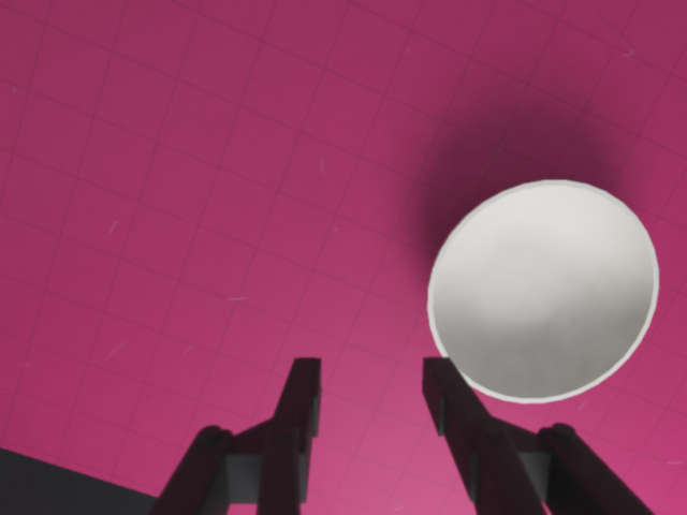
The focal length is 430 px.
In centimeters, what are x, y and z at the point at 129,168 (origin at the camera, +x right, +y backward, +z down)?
(-13.5, -27.3, -5.6)

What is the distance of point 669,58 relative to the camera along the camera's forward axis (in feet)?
0.88

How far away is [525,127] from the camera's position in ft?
0.90

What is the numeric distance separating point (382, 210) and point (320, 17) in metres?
0.12

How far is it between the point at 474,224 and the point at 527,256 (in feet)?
0.16

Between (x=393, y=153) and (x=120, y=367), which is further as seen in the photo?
(x=120, y=367)

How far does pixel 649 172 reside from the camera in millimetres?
282

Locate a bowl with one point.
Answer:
(543, 291)

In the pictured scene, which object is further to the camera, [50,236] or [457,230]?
[50,236]

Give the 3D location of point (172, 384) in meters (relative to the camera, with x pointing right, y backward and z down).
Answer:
(-0.120, -0.305, 0.089)

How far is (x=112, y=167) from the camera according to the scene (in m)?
0.27

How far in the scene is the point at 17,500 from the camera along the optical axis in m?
1.28

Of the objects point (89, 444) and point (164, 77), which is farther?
point (89, 444)

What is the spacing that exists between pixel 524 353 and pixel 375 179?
155 mm

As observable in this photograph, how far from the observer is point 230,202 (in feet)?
0.92

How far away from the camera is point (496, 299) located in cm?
29.3

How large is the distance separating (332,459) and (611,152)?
0.935 ft

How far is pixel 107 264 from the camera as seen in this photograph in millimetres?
285
